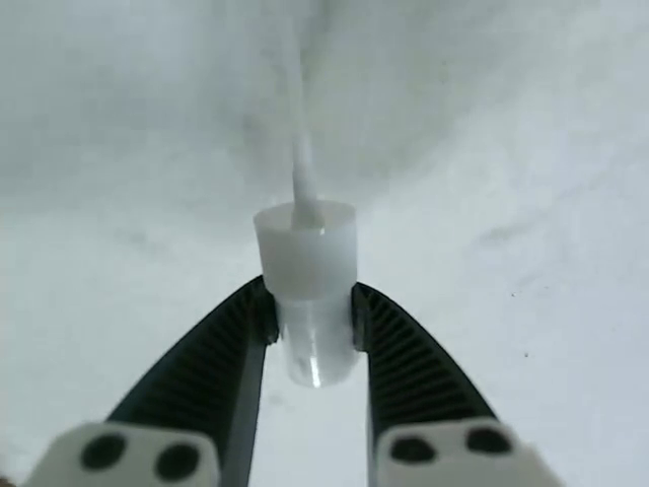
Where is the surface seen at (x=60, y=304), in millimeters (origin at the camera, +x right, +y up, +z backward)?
(-96, -21, -160)

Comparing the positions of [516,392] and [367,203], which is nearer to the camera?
[367,203]

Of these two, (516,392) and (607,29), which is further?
(516,392)

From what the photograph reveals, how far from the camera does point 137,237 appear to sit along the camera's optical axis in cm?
15.0

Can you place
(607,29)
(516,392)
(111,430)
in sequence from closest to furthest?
(111,430)
(607,29)
(516,392)

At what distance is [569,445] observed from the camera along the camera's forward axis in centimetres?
20.7

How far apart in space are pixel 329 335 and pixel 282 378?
0.066 m

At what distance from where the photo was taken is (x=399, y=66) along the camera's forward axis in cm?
12.7

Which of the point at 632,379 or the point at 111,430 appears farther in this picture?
the point at 632,379

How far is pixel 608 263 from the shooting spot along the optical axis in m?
0.159

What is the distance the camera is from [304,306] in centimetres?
12.2

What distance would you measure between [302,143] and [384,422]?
83 millimetres

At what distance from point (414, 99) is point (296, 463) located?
0.544 ft

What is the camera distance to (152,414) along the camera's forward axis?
0.084 metres

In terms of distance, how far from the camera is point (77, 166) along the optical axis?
0.137 meters

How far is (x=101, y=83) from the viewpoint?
0.414ft

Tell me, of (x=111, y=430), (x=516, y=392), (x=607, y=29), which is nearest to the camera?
(x=111, y=430)

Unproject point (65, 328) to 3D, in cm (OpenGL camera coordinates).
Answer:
(-9.7, -3.0, -16.5)

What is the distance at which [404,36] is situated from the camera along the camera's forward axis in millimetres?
123

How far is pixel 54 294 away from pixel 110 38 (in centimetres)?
8.9

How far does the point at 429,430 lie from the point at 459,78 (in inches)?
3.72

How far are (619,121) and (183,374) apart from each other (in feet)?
0.452

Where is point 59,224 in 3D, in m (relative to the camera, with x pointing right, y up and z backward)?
(-0.088, 0.006, -0.146)
